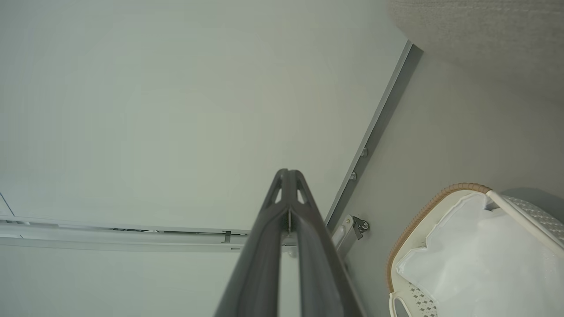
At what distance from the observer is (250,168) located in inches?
29.06

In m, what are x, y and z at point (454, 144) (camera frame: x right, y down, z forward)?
(0.405, -0.033, 0.497)

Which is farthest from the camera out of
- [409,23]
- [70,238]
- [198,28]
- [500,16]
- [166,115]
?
[70,238]

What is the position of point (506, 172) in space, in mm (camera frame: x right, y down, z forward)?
(424, 26, 389)

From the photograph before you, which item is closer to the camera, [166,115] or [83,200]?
[166,115]

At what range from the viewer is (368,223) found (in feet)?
2.52

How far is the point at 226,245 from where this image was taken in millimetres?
790

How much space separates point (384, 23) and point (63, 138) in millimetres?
919

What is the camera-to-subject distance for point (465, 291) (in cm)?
38.2

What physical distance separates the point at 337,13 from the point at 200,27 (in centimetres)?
33.2

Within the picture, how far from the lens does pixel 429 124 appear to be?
568 millimetres

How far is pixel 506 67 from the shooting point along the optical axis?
18.2 cm

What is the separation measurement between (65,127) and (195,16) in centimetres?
46.4

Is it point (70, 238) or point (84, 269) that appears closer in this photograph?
point (84, 269)

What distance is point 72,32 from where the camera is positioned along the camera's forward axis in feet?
1.50

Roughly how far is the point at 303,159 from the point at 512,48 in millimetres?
606

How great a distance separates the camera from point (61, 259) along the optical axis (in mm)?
607

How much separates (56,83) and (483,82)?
0.99m

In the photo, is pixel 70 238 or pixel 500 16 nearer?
pixel 500 16

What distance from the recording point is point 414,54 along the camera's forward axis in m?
0.62

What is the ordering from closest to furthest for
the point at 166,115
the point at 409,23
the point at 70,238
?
1. the point at 409,23
2. the point at 166,115
3. the point at 70,238

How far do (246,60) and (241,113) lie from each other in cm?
14.4

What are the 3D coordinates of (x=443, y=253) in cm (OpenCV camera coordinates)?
(32.0, 18.7, 41.7)
